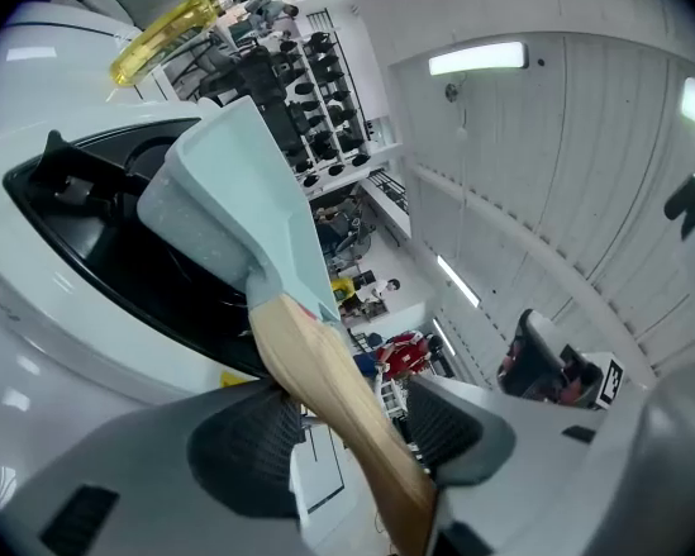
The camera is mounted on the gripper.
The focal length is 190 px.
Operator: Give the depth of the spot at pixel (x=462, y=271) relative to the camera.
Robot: 340.3 cm.
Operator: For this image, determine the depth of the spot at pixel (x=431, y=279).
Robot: 478.9 cm.
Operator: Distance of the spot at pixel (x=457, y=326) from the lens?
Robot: 455.2 cm.
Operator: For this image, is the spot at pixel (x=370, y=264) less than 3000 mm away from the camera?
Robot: No.
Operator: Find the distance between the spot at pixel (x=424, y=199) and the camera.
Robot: 365.2 cm.
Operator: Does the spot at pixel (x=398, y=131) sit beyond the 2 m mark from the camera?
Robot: Yes.
